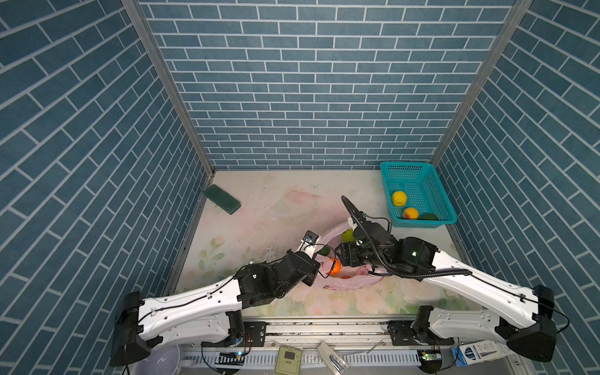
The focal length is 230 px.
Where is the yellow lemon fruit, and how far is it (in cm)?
(399, 197), 105.4 cm
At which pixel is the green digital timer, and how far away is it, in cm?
(289, 360), 69.1 cm
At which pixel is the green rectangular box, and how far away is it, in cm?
(229, 203), 110.1 cm
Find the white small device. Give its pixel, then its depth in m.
(334, 362), 0.688 m
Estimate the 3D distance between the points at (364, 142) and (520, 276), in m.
0.77
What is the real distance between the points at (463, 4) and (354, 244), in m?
0.83
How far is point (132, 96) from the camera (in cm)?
73.9
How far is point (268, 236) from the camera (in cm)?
99.3
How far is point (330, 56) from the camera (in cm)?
84.2
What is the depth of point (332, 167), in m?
1.27
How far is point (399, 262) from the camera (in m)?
0.49
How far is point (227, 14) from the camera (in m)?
0.74
